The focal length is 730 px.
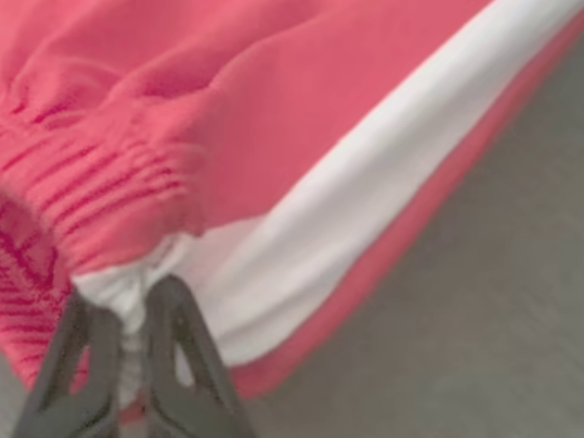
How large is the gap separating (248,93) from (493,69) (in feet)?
0.15

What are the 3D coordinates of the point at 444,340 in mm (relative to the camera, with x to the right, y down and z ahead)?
(35, 29, 183)

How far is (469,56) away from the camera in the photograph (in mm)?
147

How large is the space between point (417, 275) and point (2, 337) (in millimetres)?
103

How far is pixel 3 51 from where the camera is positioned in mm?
163

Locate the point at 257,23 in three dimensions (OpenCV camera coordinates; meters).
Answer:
(-0.008, -0.046, 0.176)

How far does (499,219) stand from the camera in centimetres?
21.1

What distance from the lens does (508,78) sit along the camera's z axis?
6.13 inches

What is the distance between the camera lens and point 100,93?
0.483 feet

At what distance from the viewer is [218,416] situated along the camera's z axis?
79mm

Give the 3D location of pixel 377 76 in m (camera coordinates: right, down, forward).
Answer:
(0.017, -0.030, 0.162)

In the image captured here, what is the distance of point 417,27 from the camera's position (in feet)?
0.56

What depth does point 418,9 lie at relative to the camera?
0.17 metres

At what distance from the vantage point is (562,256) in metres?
0.21
